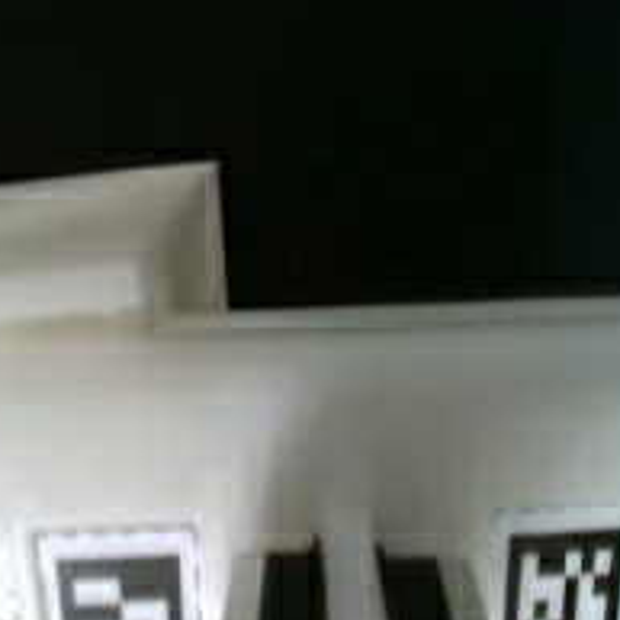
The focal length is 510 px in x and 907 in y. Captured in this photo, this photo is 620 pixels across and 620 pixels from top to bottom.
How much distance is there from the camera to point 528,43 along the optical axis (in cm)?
12.1

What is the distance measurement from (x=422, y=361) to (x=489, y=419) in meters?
0.012

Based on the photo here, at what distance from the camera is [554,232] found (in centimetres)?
12.8

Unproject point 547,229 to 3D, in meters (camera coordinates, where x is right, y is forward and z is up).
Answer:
(0.060, 0.128, 0.011)

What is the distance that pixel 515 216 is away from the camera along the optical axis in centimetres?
12.8

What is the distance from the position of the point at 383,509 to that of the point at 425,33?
69 millimetres

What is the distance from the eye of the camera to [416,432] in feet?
0.264

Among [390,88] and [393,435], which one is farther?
[390,88]

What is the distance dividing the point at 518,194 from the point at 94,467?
102 mm

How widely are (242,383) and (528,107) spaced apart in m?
0.085

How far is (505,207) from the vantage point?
12.7cm

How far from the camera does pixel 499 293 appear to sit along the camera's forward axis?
131 millimetres

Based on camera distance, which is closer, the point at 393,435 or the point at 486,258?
the point at 393,435

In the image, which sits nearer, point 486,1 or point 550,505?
point 550,505

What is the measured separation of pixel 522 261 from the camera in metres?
0.130

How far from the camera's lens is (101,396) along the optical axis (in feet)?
0.258

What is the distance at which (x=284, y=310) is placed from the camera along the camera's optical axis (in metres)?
0.133

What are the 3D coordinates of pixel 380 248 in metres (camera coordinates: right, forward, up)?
(0.018, 0.130, 0.009)

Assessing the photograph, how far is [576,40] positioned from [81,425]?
11.6 cm

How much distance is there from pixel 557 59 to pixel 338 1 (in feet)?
0.172

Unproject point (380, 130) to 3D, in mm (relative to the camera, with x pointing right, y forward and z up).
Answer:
(17, 125, 25)
